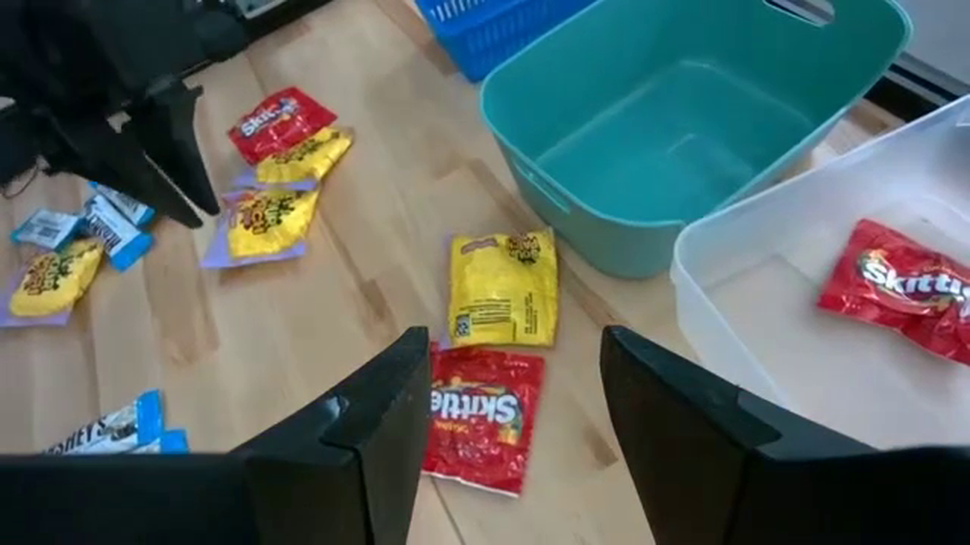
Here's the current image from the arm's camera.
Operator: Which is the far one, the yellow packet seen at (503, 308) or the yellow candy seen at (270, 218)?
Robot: the yellow candy
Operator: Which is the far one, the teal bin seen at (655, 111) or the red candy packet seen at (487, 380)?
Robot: the teal bin
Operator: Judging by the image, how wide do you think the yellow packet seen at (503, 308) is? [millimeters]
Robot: 63mm
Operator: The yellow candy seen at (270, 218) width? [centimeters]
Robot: 6.2cm
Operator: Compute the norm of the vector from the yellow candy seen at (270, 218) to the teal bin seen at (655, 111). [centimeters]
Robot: 28.3cm
